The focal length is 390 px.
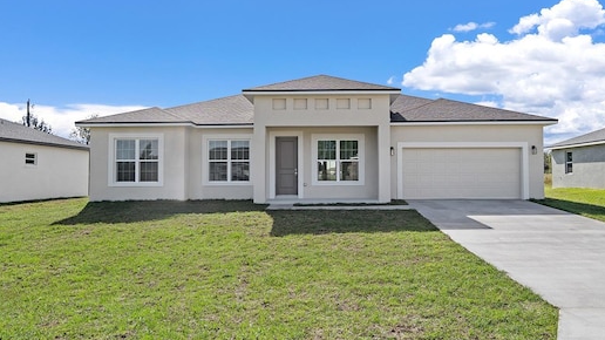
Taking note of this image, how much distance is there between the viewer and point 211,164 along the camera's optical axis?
50.4 feet

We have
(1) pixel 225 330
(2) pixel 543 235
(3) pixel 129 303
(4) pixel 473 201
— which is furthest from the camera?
(4) pixel 473 201

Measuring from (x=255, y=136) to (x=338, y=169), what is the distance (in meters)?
3.39

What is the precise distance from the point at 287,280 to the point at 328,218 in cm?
505

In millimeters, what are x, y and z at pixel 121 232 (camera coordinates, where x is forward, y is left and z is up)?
(9430, 4147, -1436)

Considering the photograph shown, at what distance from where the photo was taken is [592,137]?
21.4 meters

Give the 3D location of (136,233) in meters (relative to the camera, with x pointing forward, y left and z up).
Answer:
(9.23, 3.72, -1.44)

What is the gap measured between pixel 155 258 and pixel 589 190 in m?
22.4

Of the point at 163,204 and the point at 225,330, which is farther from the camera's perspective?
the point at 163,204

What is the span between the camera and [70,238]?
8911mm

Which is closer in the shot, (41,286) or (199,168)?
(41,286)

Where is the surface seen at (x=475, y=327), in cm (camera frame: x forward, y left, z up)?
(384, -172, -157)

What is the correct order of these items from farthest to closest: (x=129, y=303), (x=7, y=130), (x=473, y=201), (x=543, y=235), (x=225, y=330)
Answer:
(x=7, y=130), (x=473, y=201), (x=543, y=235), (x=129, y=303), (x=225, y=330)

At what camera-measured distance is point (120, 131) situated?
15.2 metres

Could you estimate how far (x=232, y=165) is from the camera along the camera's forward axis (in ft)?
50.2

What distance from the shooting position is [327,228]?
929 cm

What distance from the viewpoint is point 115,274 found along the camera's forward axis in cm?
616

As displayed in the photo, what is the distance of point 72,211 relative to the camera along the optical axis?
1331 centimetres

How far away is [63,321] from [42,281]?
74.1 inches

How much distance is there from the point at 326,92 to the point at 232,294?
9186 millimetres

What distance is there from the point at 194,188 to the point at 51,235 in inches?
244

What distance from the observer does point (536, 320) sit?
155 inches

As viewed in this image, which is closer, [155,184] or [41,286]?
[41,286]
